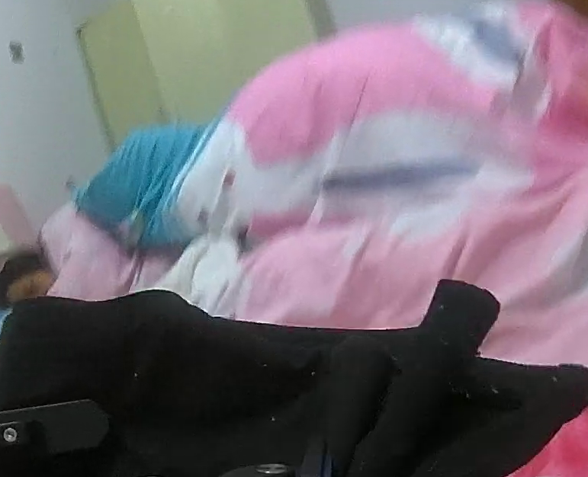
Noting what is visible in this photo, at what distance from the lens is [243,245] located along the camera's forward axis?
0.983 m

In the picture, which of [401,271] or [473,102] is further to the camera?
[473,102]

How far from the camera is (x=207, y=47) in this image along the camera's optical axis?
227.2cm

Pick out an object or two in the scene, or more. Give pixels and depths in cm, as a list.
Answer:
- rumpled pale pink quilt (507, 210): 59.8 cm

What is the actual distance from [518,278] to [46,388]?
19.16 inches

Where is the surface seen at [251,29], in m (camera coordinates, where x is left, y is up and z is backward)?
(0.186, 0.859, -2.227)

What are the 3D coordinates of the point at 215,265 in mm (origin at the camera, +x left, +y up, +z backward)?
(133, -44, -961)

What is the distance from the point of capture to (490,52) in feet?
2.671

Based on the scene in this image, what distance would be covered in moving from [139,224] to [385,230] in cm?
62.8

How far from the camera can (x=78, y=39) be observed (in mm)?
2447

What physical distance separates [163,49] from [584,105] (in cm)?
192.3

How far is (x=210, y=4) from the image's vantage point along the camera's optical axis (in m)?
2.233

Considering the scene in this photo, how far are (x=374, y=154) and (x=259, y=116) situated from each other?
0.230 meters

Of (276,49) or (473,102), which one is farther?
(276,49)

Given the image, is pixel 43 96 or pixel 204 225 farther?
pixel 43 96

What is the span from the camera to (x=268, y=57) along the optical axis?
223.9 centimetres

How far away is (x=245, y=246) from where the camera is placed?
0.983m

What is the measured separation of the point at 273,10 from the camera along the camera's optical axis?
219.0 centimetres
